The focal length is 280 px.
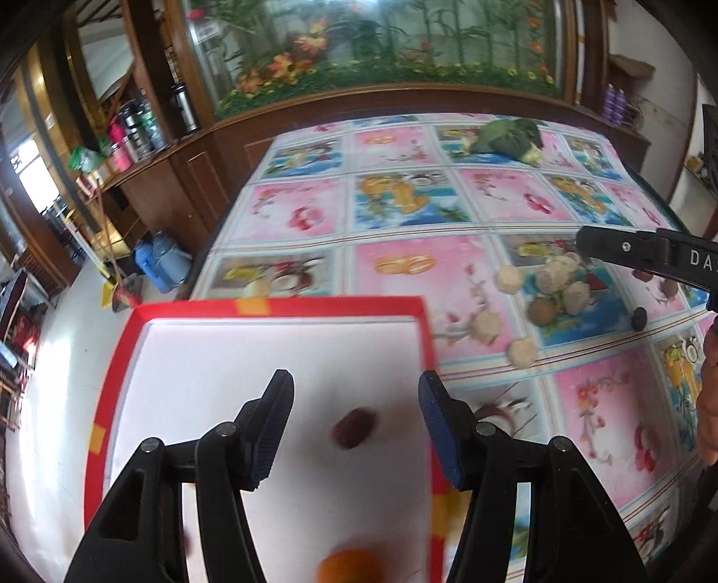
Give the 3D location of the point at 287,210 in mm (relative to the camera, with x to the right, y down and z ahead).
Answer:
(-83, -113, 315)

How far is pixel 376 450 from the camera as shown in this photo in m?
0.147

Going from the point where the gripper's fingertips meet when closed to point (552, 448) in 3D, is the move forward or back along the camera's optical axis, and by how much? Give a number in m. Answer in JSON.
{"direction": "back", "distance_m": 0.070}

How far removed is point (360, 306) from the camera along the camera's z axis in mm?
190

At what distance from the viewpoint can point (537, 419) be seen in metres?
0.143

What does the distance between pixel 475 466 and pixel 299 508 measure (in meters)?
0.117

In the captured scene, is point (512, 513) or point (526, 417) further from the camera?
point (526, 417)

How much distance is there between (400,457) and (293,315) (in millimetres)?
123

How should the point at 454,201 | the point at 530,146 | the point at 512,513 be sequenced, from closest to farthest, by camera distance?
the point at 512,513, the point at 454,201, the point at 530,146

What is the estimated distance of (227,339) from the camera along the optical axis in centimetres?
20.2

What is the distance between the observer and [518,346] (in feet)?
0.536

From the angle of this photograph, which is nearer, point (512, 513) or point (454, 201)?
point (512, 513)

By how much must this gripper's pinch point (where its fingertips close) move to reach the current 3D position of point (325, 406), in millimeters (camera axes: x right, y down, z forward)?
(-19, 30, 36)

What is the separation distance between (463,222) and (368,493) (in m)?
0.256

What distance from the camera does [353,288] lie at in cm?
23.2

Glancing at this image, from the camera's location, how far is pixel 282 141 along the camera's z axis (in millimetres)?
463

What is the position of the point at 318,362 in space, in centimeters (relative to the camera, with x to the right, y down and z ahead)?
(-2.6, 4.0, 18.6)

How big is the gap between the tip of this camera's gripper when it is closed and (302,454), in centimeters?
6.8

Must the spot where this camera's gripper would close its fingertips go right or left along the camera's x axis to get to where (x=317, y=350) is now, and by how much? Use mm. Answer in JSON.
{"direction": "left", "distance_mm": 27}

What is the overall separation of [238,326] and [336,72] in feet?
4.005

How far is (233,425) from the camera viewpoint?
0.075 meters

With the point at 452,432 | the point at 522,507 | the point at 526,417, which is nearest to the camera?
the point at 452,432

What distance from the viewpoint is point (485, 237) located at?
24.6 centimetres

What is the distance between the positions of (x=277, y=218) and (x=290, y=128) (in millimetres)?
1003

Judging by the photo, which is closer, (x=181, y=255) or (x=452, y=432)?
(x=452, y=432)

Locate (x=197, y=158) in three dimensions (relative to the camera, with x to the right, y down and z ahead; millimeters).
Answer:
(-757, -691, 1032)

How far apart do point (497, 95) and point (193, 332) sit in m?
1.361
